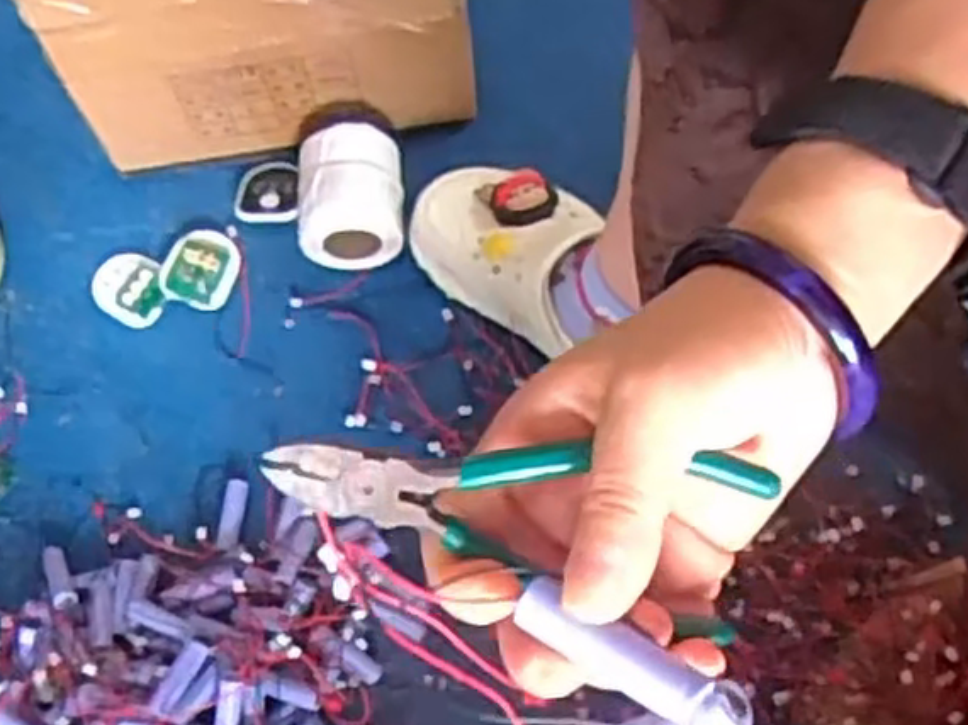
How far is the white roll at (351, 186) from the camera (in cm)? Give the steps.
Edges: (351, 119), (351, 273)
Real size ≈ 10.9 cm
Size in the image = 273 − 119 = 154 px
Focal length ≈ 1180 px
Distance = focal length × real size / size in the image = 1180 × 10.9 / 154 = 83.5 cm
